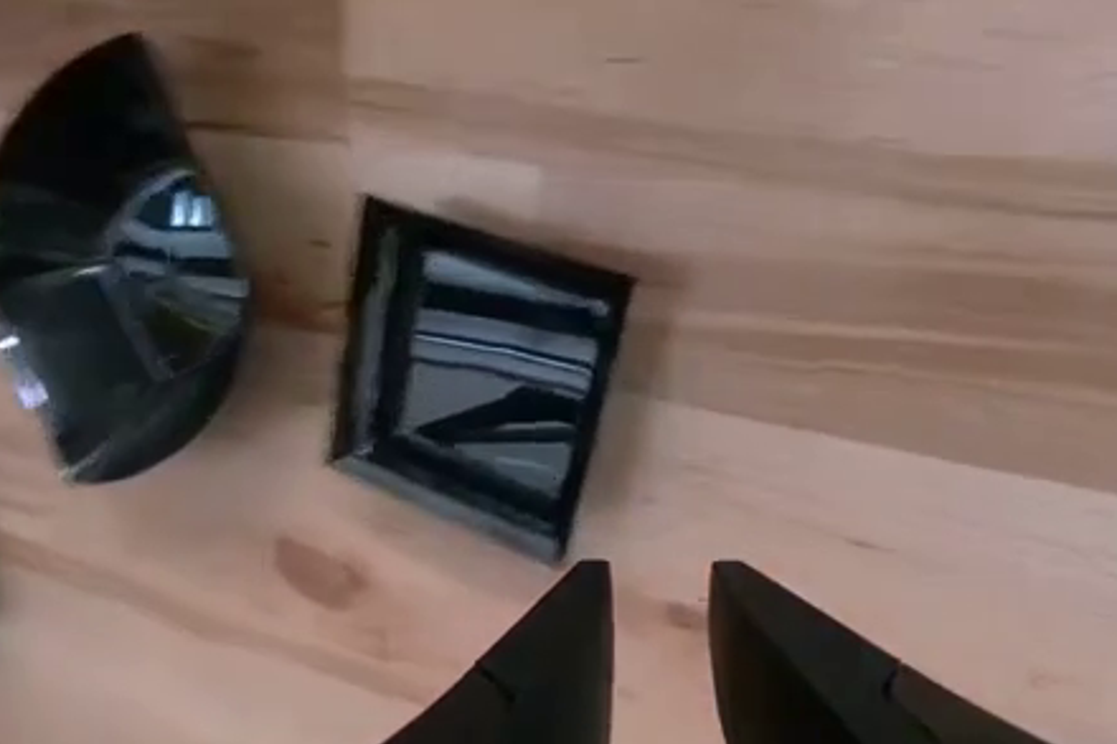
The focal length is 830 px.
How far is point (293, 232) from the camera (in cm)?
19.7
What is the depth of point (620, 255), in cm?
16.7
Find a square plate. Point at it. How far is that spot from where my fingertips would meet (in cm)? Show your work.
Where the fingertips would meet: pixel (672, 590), depth ~ 10.9 cm
Square plate: pixel (481, 374), depth ~ 17.5 cm
Forward = object depth - fingertip depth = 17.5 - 10.9 = 6.6 cm
Right of the fingertips ~ -3.4 cm
Down from the fingertips ~ -3.4 cm
Total distance = sqrt(forward**2 + right**2 + down**2) = sqrt(6.6**2 + (-3.4)**2 + (-3.4)**2) = 8.2 cm
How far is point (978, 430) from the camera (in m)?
0.148
